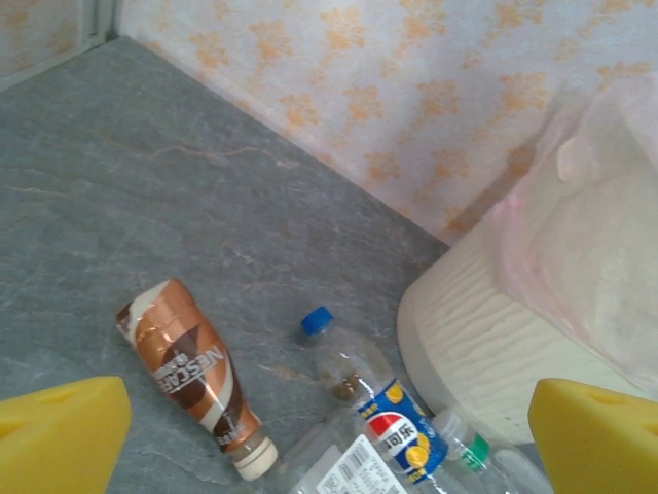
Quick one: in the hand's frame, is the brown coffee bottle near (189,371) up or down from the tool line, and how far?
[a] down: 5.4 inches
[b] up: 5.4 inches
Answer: a
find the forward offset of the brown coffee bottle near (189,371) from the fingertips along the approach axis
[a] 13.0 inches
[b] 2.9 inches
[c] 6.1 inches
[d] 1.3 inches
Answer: c
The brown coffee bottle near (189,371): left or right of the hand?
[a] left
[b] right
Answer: a
